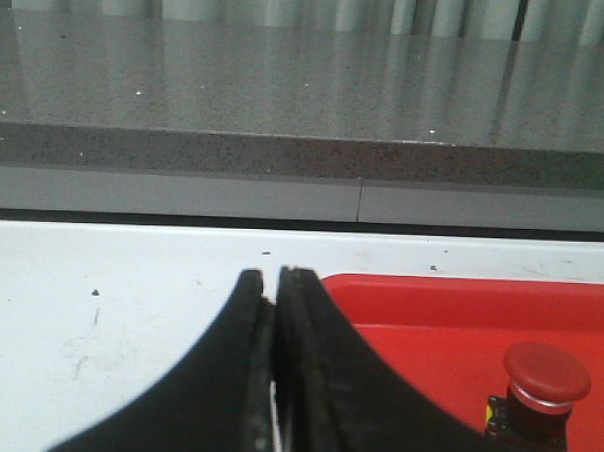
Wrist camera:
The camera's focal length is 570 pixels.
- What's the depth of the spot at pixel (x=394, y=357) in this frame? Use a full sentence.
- Measured from the camera, the spot at pixel (x=394, y=357) is 39.9 cm away.
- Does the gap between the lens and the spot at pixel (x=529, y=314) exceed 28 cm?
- yes
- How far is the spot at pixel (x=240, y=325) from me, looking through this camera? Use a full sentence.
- From the lens, the spot at pixel (x=240, y=325) is about 9.7 cm away.
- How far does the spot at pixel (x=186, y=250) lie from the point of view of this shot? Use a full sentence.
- As far as I can tell, the spot at pixel (x=186, y=250) is 50.7 cm from the camera.
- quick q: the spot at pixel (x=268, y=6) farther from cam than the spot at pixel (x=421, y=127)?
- yes
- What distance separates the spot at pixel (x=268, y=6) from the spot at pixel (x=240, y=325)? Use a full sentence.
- The actual distance between the spot at pixel (x=268, y=6) and the spot at pixel (x=240, y=325) is close to 91.8 cm.
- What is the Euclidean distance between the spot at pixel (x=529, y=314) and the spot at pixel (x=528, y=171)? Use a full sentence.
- As the crow flies, the spot at pixel (x=529, y=314) to the spot at pixel (x=528, y=171) is 15.8 cm.
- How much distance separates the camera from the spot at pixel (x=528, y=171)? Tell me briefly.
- The depth of the spot at pixel (x=528, y=171) is 53.7 cm.
